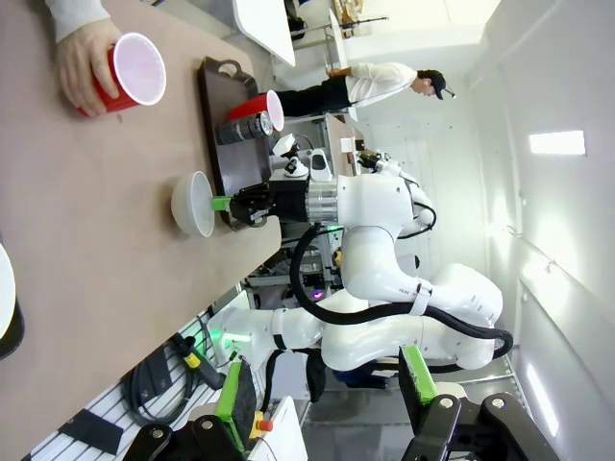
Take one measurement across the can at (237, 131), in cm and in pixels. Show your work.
True size ≈ 12.0 cm
Endpoints: (218, 137), (271, 122)
Size in the image = √((271 - 218)² + (137 - 122)²) = 55 px
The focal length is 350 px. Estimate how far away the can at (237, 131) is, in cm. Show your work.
Distance from the camera = focal length · true size / size in the image = 350 · 12.0 / 55 = 76.4 cm
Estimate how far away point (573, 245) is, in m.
2.173
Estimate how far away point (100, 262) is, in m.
0.459
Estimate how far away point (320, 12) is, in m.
3.498
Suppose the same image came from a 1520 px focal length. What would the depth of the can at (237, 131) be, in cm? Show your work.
Distance from the camera = focal length · true size / size in the image = 1520 · 12.0 / 55 = 331.6 cm
